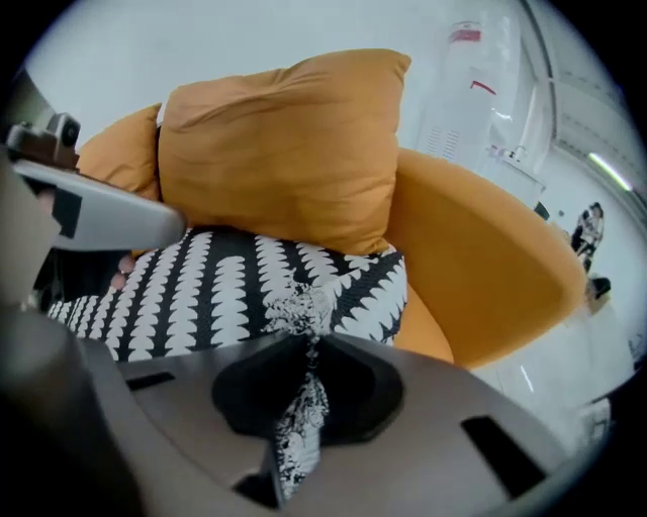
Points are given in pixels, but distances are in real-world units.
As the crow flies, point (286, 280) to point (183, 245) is 24.2 cm.
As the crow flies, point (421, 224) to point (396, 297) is 10.9 cm.
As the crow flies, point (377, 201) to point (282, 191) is 13.0 cm.
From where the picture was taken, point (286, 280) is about 20.8 cm away.
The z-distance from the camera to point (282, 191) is 19.8 cm.
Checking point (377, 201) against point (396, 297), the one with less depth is point (396, 297).
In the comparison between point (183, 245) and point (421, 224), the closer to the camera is point (421, 224).
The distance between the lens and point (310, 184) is 18.5 cm.
